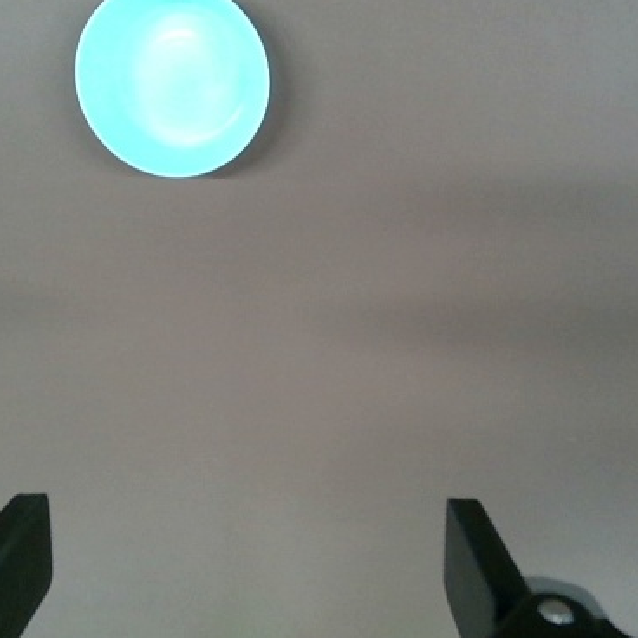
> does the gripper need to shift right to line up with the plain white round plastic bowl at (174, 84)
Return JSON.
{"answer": false}
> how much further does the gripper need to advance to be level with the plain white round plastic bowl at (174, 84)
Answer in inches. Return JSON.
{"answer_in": 12.1}
